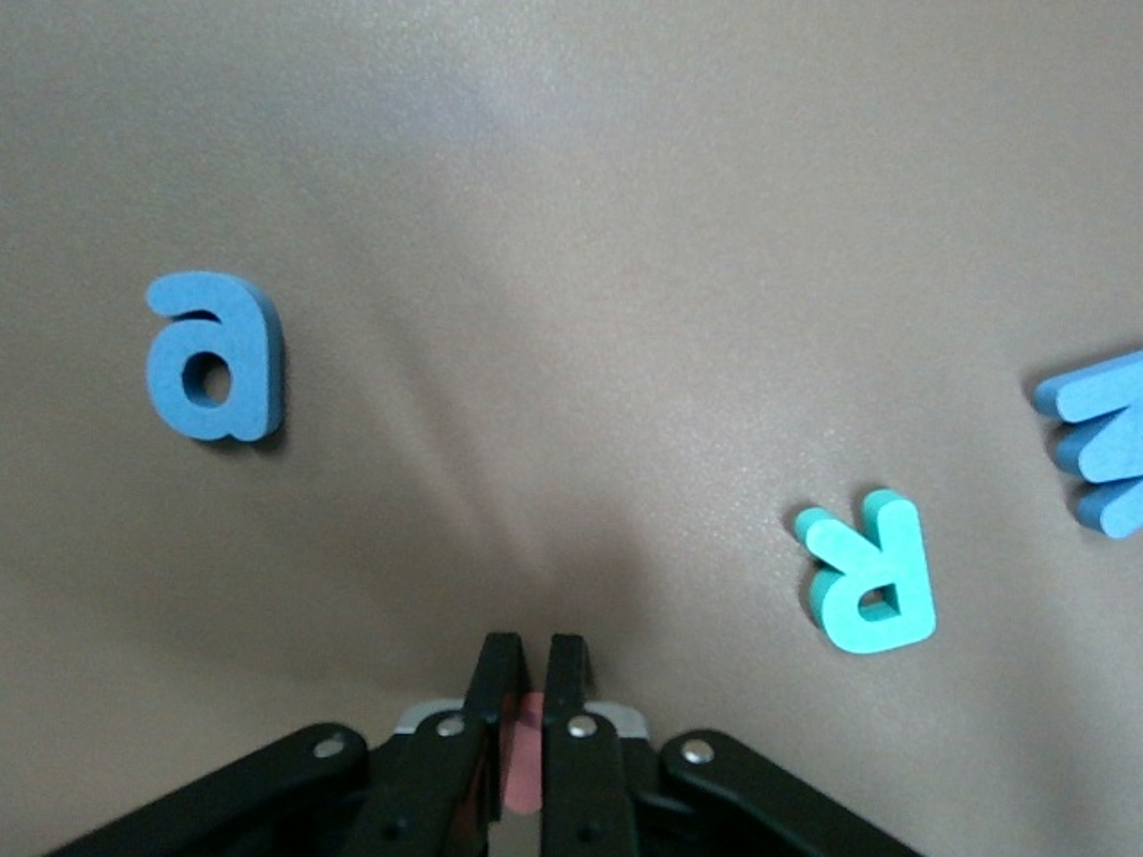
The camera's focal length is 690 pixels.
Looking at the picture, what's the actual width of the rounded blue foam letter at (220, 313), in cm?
It measures about 2.5 centimetres.
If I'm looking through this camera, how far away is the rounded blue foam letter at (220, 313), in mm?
134 millimetres or so.
